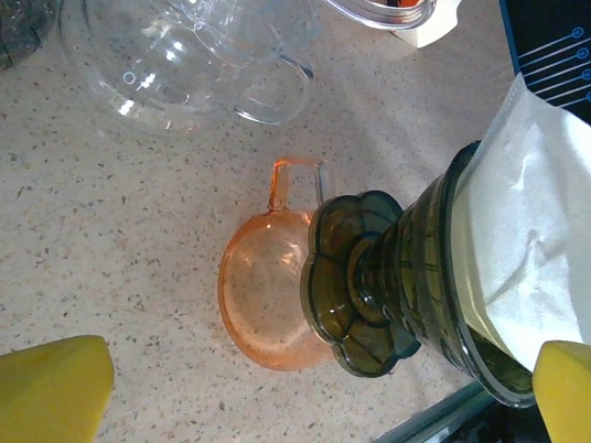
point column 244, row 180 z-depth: 29.5cm
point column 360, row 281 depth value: 21.2cm
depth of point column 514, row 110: 13.0cm
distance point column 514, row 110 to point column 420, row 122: 34.5cm
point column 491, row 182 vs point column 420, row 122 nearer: point column 491, row 182
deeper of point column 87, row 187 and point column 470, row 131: point column 470, row 131
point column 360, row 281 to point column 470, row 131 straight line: 40.6cm
